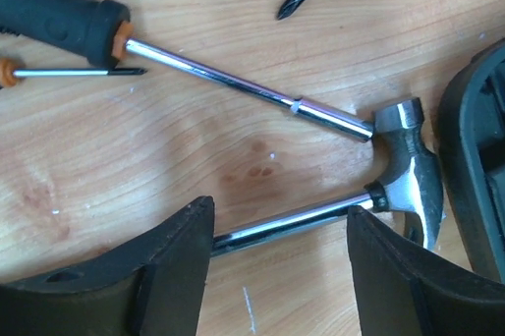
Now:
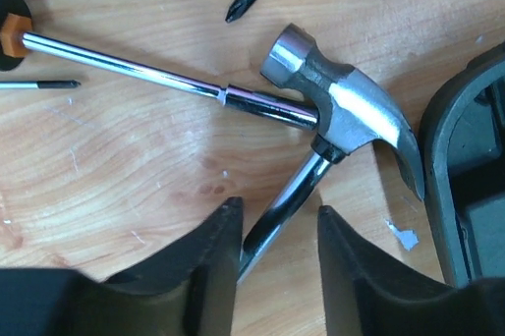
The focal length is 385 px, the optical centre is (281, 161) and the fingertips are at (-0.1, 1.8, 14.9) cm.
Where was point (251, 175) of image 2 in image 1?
[297, 156]
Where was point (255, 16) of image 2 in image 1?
[301, 15]
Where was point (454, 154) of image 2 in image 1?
[472, 133]
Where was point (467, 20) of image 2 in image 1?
[471, 20]
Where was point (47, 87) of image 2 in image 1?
[115, 74]
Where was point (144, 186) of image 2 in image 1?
[196, 170]
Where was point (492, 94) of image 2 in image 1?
[492, 84]
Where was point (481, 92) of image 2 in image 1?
[485, 82]
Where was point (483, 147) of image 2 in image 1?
[491, 130]
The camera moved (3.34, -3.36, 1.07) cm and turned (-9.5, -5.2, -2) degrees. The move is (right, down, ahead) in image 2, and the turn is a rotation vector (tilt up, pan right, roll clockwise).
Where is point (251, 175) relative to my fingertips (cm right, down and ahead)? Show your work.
In image 1: (297, 156)
Lens distortion: small
Without the rotation = (297, 156) rotated by (9.5, 5.2, 2) degrees = (334, 92)
Parallax in x = 334 - 251 = 83 px
Pixels from centre = 334 - 281 = 53 px
Depth = (focal length * move right - pixels from centre * move ahead) / parallax = (385 * 3.34 - 53 * 1.07) / 83 = (1285.9 - 56.71) / 83 = 1229.19 / 83 = 14.8 cm
Right of the camera = (x - centre x) * depth / focal length = (251 - 281) * 14.8 / 385 = -1.2 cm
Down from the camera = (y - centre y) * depth / focal length = (175 - 161) * 14.8 / 385 = 0.5 cm
From the fingertips = (right, down, depth) - fingertips = (-1.2, 0.5, 14.8) - (-0.1, 1.8, 14.9) = (-1.1, -1.3, -0.1) cm
Between the fingers? maybe
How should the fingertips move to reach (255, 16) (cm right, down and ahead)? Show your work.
In image 1: (301, 15)
Lens distortion: small
Without the rotation = (301, 15) rotated by (9.5, 5.2, 2) degrees = (346, -64)
Parallax in x = 346 - 255 = 91 px
Pixels from centre = 346 - 281 = 65 px
Depth = (focal length * move right - pixels from centre * move ahead) / parallax = (385 * 3.34 - 65 * 1.07) / 91 = (1285.9 - 69.55) / 91 = 1216.35 / 91 = 13.4 cm
Right of the camera = (x - centre x) * depth / focal length = (255 - 281) * 13.4 / 385 = -0.9 cm
Down from the camera = (y - centre y) * depth / focal length = (16 - 161) * 13.4 / 385 = -5.0 cm
From the fingertips = (right, down, depth) - fingertips = (-0.9, -5.0, 13.4) - (-0.1, 1.8, 14.9) = (-0.8, -6.8, -1.5) cm
Between the fingers? no
